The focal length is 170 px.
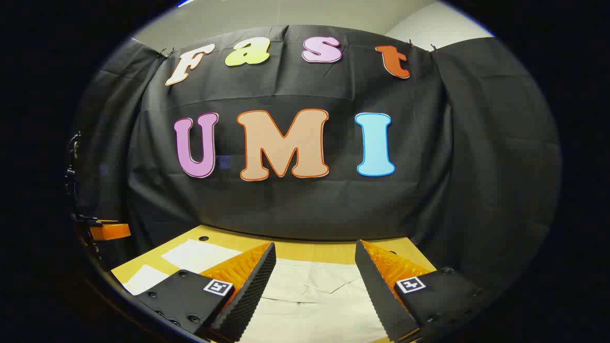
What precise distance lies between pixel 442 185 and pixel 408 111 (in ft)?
1.51

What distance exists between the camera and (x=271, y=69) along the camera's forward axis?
0.58 metres

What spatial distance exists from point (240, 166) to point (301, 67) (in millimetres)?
539

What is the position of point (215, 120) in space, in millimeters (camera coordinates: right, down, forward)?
(-365, -232, 575)

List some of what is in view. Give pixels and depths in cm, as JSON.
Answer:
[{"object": "trousers", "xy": [314, 299], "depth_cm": 32.9}, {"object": "table", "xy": [314, 250], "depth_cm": 61.2}]

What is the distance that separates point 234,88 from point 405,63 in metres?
0.88

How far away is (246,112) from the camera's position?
0.59m

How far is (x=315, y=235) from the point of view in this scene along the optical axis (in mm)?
682

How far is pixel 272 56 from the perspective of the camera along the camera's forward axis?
0.57 m

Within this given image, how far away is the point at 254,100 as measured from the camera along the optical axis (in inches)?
23.26

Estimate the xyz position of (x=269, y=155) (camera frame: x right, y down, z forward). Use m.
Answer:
(-0.135, -0.068, 0.620)

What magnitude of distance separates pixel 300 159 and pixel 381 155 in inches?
13.16

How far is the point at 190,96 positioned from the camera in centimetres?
55.9

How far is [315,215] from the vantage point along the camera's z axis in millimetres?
669

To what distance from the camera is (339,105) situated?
61.1cm
